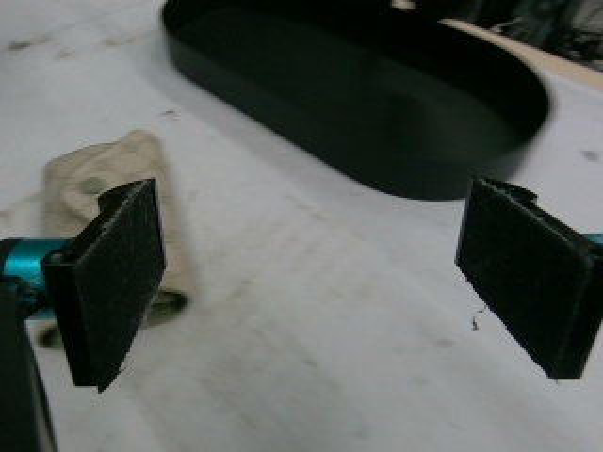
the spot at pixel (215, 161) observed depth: 24 cm
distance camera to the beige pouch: 20 cm
